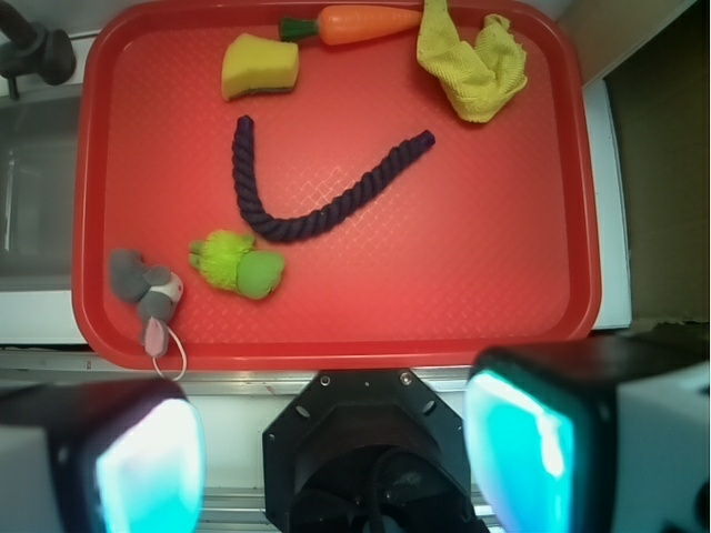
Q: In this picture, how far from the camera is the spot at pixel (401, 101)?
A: 30.4 centimeters from the camera.
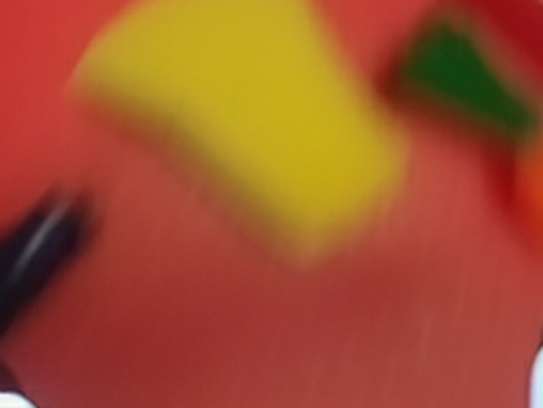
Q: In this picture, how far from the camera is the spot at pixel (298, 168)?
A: 14.7 centimeters from the camera.
